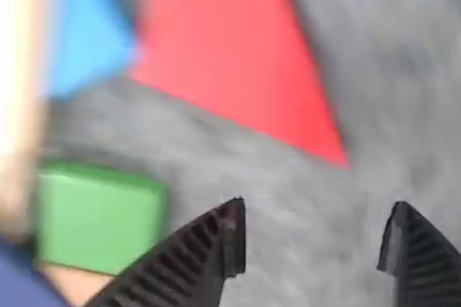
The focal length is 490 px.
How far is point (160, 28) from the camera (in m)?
0.14
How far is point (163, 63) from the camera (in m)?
0.15
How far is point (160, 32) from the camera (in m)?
0.14
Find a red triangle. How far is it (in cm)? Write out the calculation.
Position in the image: (234, 51)
Edge pixels: (130, 71), (292, 10)
Apparent span = √((292 - 130)² + (71 - 10)²) = 173 px
Real span ≈ 5.2 cm
Depth = focal length · real span / apparent span = 490 · 5.2 / 173 = 14.7 cm
